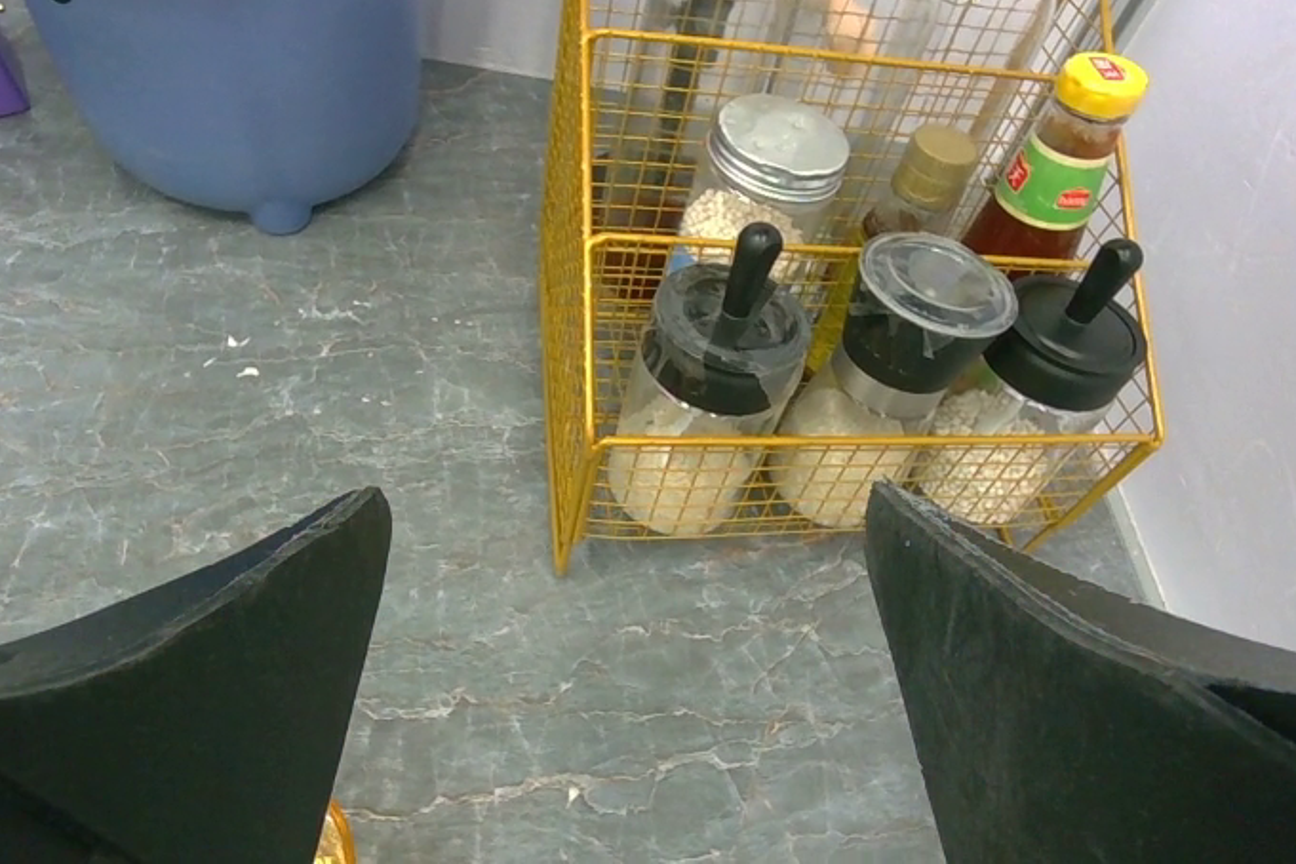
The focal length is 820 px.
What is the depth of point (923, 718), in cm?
12.2
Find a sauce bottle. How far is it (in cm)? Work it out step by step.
Location: (1030, 221)
Edges: (1026, 141), (1101, 183)
Size in pixels = √((1101 − 1026)² + (183 − 141)²) = 86 px
Real size ≈ 3.6 cm
Depth = focal length × real size ÷ size in pixels = 820 × 3.6 ÷ 86 = 34.3 cm
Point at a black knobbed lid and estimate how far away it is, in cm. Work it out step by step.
Location: (1070, 354)
Edges: (1043, 404), (1116, 241)
Size in pixels = √((1116 − 1043)² + (404 − 241)²) = 179 px
Real size ≈ 7.1 cm
Depth = focal length × real size ÷ size in pixels = 820 × 7.1 ÷ 179 = 32.5 cm
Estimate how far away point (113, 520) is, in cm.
38.0
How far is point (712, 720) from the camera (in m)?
0.367
